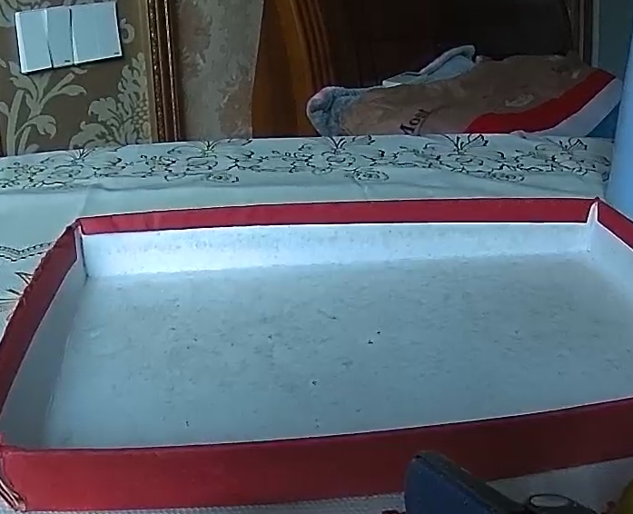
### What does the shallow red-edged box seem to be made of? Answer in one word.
Cardboard

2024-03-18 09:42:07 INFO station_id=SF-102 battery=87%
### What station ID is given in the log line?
The station ID is SF-102.

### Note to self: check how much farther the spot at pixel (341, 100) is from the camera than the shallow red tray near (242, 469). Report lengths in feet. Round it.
3 ft

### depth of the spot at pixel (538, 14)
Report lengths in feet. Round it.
8 ft

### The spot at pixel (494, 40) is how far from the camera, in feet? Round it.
6 ft

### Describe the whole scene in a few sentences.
A shallow, empty box with a red rim and a whitish inside sits on a pale tablecloth with a dark floral pattern. Behind it are a patterned wall with a white switch panel, brown wooden furniture, and a crumpled tan item with a red and white band. Part of a dark blue object shows at the bottom edge of the view.

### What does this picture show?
It shows an empty, shallow red-rimmed box with a pale interior on a table covered by a patterned cloth.

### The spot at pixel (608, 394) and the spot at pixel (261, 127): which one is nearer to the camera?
The spot at pixel (608, 394)

